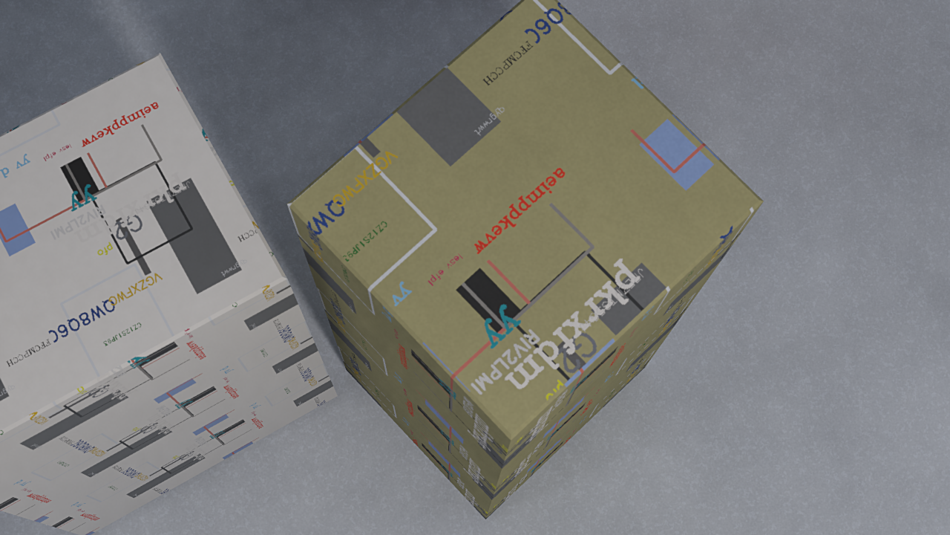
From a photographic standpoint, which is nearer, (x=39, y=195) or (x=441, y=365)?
(x=441, y=365)

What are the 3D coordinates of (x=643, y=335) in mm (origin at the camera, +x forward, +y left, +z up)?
(360, -42, -17)

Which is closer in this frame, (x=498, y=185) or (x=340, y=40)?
(x=498, y=185)

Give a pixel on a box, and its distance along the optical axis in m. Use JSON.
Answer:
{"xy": [515, 246], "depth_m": 0.309}

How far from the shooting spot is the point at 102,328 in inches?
13.11

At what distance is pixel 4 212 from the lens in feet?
1.11

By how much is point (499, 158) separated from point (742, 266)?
0.22 metres

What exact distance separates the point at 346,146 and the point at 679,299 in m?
0.20

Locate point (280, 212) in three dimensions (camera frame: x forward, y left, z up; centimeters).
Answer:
(51.2, 6.8, 1.9)

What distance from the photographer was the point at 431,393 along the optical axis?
0.35 metres

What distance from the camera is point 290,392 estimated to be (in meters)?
0.45

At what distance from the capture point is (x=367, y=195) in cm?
31.1

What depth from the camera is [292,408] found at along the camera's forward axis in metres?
0.47

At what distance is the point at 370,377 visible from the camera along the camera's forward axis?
1.459 feet

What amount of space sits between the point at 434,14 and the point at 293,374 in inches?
6.47

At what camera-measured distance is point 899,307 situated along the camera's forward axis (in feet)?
1.67

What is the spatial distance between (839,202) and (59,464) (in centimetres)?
28.4

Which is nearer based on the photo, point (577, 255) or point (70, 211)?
point (577, 255)
